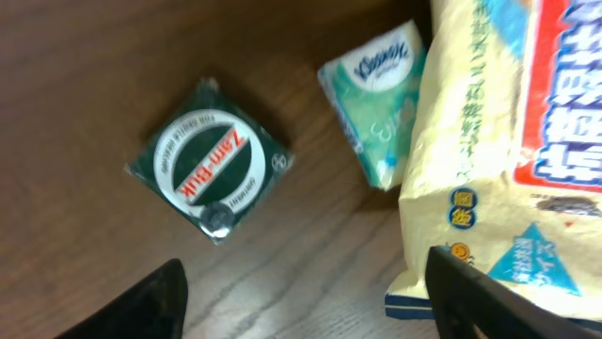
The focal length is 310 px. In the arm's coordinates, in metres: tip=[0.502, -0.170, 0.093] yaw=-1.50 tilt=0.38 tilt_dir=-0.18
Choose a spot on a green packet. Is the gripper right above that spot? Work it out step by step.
Green packet: pixel (212, 163)
Where the gripper would land: (283, 214)
Error right in the picture ≈ -0.038 m
Error up in the picture ≈ 0.033 m
Picture right, in the arm's axes = (cos(yaw), sin(yaw)) = (cos(-1.50), sin(-1.50)) = (0.071, -0.997)
Picture up, in the arm's axes = (-sin(yaw), cos(yaw)) = (0.997, 0.071)
Move = error right × picture right + error up × picture up = -0.038 × (0.071, -0.997) + 0.033 × (0.997, 0.071) = (0.030, 0.040) m
Goal = tip + move = (0.502, -0.170) + (0.030, 0.040) = (0.532, -0.130) m
Distance to move = √(0.030² + 0.040²) = 0.050 m
Lined up (within 0.02 m)? 0.050 ≥ 0.02, so no
